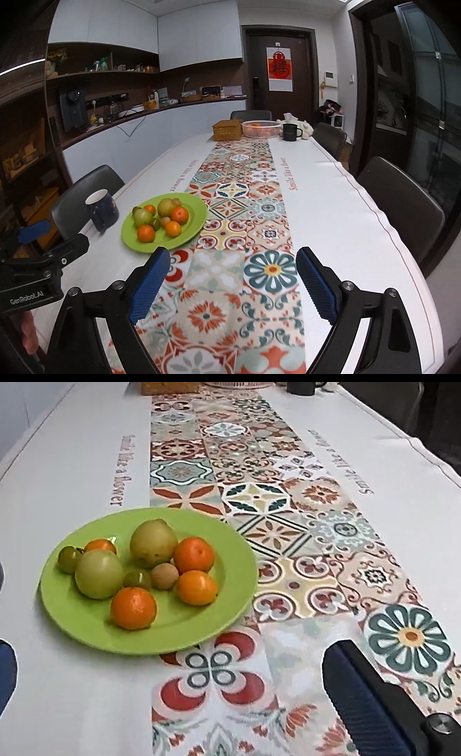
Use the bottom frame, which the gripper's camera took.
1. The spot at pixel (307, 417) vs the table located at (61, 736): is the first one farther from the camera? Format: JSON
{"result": true}
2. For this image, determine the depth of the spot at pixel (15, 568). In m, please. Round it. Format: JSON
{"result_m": 0.40}
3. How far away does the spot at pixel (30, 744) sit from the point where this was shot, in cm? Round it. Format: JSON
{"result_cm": 24}
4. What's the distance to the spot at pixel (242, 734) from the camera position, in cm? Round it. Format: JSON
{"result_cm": 27}
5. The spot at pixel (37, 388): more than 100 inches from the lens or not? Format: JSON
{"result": false}
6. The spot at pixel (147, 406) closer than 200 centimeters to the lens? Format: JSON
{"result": true}
